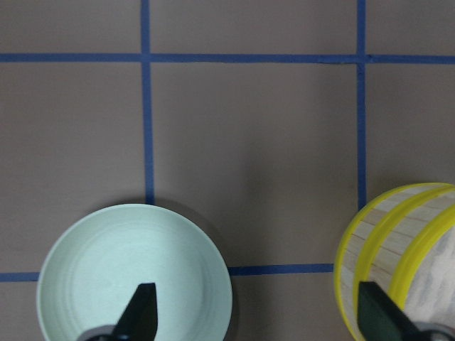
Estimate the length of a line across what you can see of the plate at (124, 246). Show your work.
Physical size ≈ 19.2 cm
Opposite edges: (40, 272), (227, 272)
Size in pixels = 227 - 40 = 187 px
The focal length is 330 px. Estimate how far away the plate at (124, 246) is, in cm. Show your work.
Depth = focal length * physical size / size in pixels = 330 * 19.2 / 187 = 33.9 cm
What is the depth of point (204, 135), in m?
0.373
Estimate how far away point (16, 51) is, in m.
0.362
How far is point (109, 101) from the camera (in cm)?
36.7
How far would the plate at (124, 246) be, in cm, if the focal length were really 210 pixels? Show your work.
Depth = focal length * physical size / size in pixels = 210 * 19.2 / 187 = 21.6 cm
